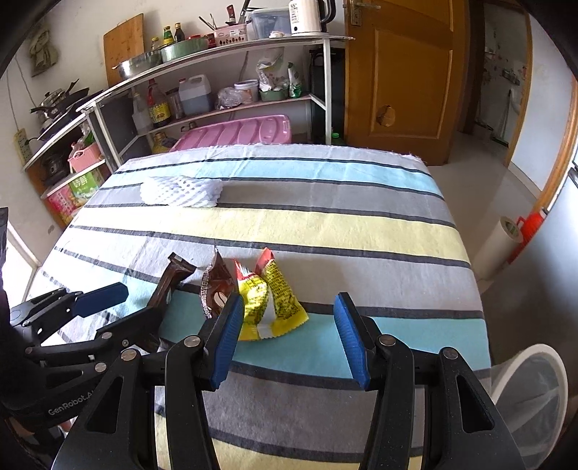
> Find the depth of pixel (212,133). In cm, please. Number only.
89.1
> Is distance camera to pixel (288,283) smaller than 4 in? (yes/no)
no
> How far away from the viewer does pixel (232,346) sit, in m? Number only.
0.092
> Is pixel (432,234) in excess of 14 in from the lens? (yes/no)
no
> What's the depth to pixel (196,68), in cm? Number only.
84.8
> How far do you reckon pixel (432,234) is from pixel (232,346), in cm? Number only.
19.9
